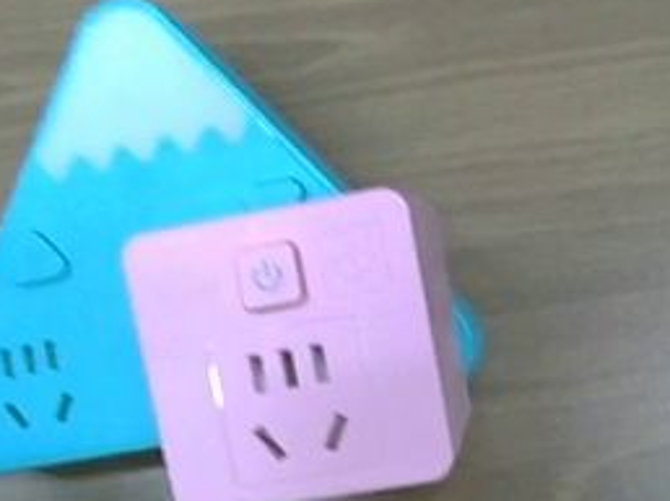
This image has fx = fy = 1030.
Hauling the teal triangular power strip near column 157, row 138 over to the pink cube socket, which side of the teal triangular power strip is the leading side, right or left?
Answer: right
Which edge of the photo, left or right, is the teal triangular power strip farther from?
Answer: right
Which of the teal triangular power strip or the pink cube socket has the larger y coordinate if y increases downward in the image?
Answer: the pink cube socket
